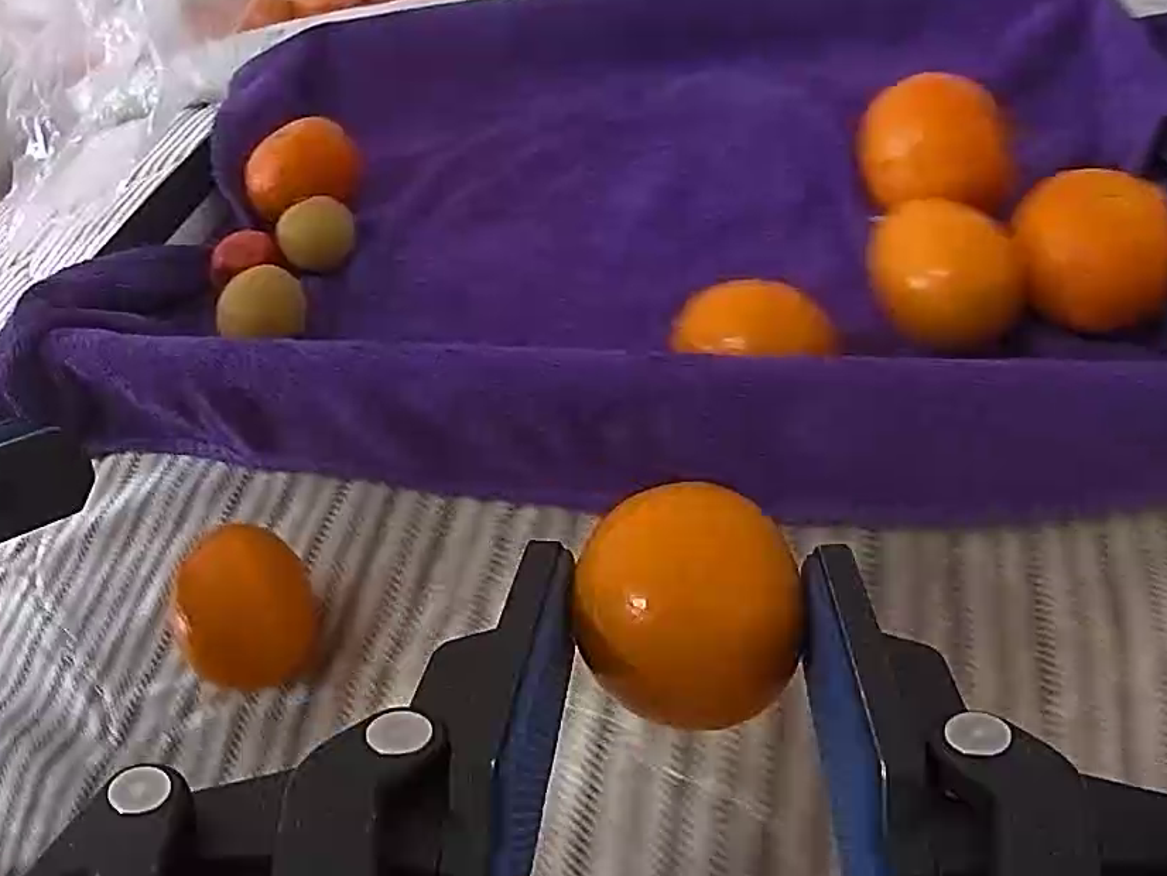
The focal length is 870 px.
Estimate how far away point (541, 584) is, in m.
0.11
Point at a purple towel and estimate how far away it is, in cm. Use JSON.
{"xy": [581, 153], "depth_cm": 28.6}
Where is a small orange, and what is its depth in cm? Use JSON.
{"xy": [690, 612], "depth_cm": 10.2}
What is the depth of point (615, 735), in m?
0.15
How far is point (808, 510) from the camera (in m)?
0.17
